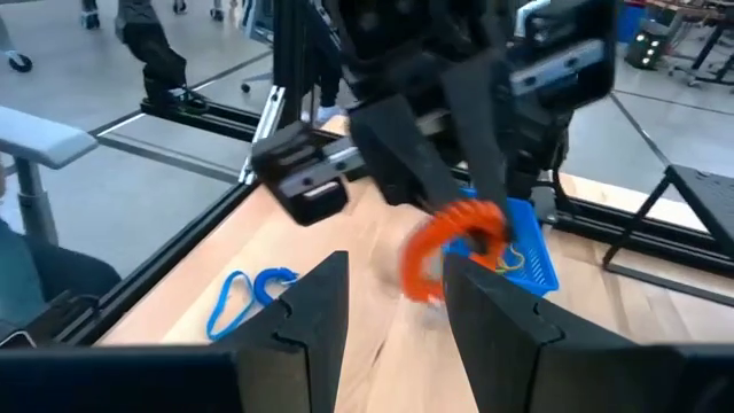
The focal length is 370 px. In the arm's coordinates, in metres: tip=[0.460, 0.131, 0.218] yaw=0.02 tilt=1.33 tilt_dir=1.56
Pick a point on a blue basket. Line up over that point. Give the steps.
Blue basket: at (533, 277)
Spot straight below the gripper: below the picture
Gap right in the picture ≈ 0.198 m
Gap up in the picture ≈ 0.211 m
Picture right, in the arm's axes = (cos(yaw), sin(yaw)) = (cos(0.02), sin(0.02)) = (1.000, 0.020)
Picture up, in the arm's axes = (-sin(yaw), cos(yaw)) = (-0.020, 1.000)
Move = gap right × picture right + gap up × picture up = 0.198 × (1.000, 0.020) + 0.211 × (-0.020, 1.000) = (0.194, 0.215) m
Goal = tip + move = (0.460, 0.131) + (0.194, 0.215) = (0.654, 0.346) m
Length of the move = √(0.194² + 0.215²) = 0.290 m
Lined up to begin with (within 0.02 m)? 0.290 ≥ 0.02, so no
